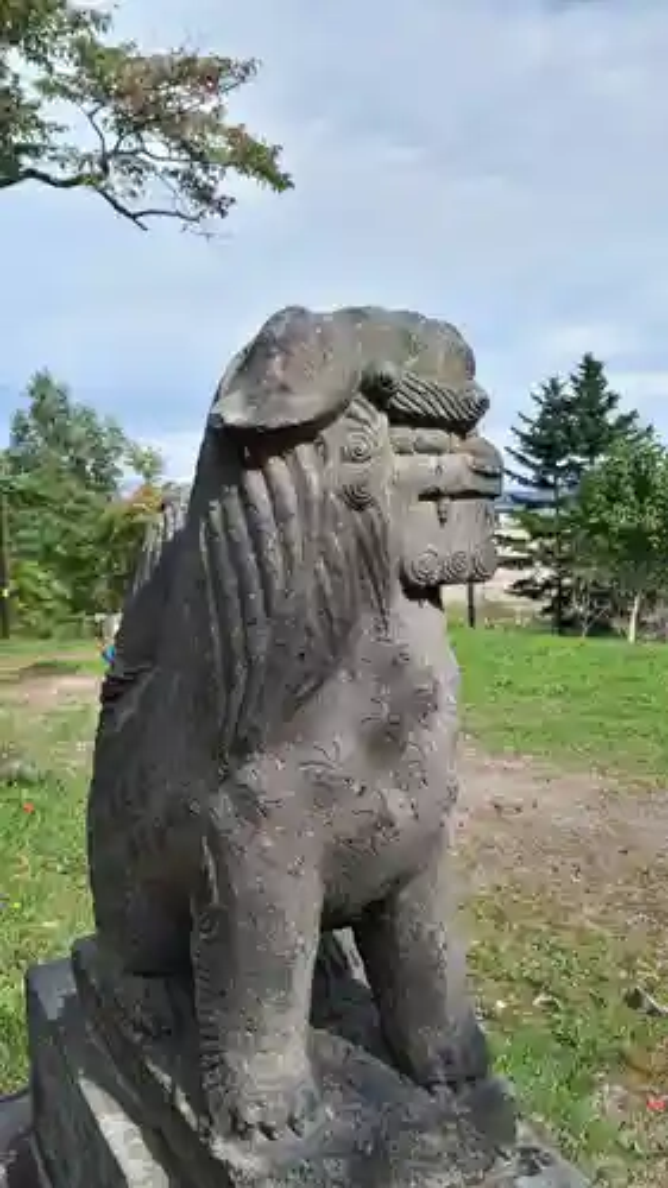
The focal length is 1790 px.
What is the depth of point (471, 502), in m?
1.704
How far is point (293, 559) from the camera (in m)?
1.606
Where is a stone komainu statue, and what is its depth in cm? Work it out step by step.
Position in the image: (300, 709)
Edge pixels: (243, 1129), (350, 310)
Span in pixels = sqrt((350 - 243)^2 + (1129 - 310)^2) = 826 px
True span ≈ 78.0 cm
Distance = focal length * true span / span in pixels = 1790 * 78.0 / 826 = 169.0 cm
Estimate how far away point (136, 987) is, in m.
1.898
